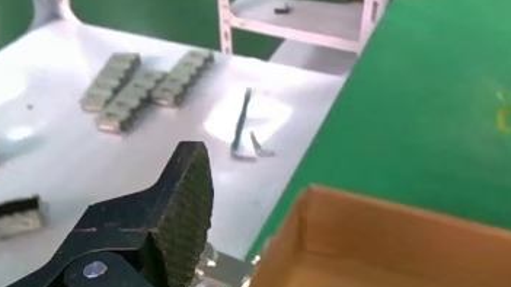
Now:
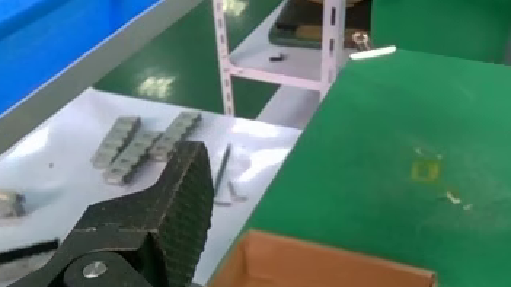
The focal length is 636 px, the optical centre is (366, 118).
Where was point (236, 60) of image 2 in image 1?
[237, 11]
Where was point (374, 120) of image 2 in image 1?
[440, 58]
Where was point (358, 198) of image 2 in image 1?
[436, 151]
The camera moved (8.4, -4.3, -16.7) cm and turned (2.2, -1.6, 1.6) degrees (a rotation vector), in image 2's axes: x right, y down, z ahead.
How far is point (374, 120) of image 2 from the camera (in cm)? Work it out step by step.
In image 1: (440, 58)
Lens distortion: small
With the camera's turn undone = (440, 58) rotated by (-2.2, 1.6, -1.6) degrees = (456, 80)
Disparity in x = 456 - 374 = 82 px
Pixels from centre = 456 - 366 = 90 px
Depth = (focal length * move right - pixels from centre * move ahead) / disparity = (636 * 8.4 - 90 * (-16.7)) / 82 = (5342.4 - (-1503)) / 82 = 6845.4 / 82 = 83.5 cm
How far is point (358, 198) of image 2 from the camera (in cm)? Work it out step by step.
In image 1: (436, 151)
Lens distortion: small
With the camera's turn undone = (436, 151) rotated by (-2.2, 1.6, -1.6) degrees = (455, 173)
Disparity in x = 455 - 358 = 97 px
Pixels from centre = 455 - 366 = 89 px
Depth = (focal length * move right - pixels from centre * move ahead) / disparity = (636 * 8.4 - 89 * (-16.7)) / 97 = (5342.4 - (-1486.3)) / 97 = 6828.7 / 97 = 70.4 cm
